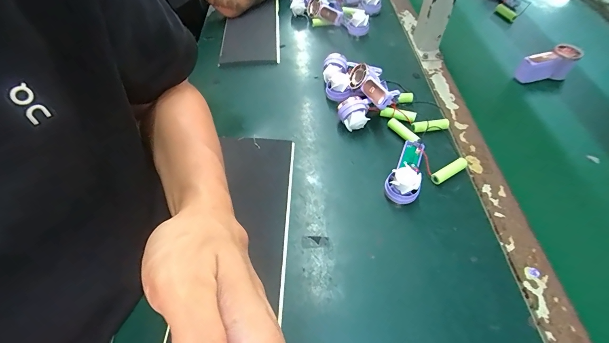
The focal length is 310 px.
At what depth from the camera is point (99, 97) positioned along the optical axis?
23.3 centimetres

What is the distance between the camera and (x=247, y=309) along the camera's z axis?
0.149 m

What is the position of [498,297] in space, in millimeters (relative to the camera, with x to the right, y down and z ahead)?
(194, 126, 308)

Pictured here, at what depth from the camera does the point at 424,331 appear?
29.2 cm

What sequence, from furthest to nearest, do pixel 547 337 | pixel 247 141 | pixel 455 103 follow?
pixel 455 103 > pixel 247 141 > pixel 547 337

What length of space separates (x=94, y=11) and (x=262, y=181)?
23.3cm

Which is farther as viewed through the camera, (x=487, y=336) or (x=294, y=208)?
(x=294, y=208)

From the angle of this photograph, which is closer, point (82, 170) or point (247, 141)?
point (82, 170)

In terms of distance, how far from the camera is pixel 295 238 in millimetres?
348

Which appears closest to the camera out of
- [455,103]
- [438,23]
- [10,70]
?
[10,70]

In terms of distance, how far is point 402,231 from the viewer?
358 mm

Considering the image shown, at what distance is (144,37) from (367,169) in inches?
11.34

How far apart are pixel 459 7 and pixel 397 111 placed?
430 millimetres

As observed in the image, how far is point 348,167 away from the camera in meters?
0.417

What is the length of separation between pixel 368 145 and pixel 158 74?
27.8cm

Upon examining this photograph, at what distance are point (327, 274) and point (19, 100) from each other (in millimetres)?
286

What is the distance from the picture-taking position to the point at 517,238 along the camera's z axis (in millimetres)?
341

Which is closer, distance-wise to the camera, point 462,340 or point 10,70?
point 10,70

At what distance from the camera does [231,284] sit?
6.08 inches

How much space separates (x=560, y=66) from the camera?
478 mm

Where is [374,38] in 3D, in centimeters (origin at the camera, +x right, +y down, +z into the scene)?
(14.9, -28.5, 65.9)

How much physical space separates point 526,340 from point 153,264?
1.083 feet

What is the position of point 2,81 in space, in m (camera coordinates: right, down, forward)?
(-0.176, -0.053, 0.180)
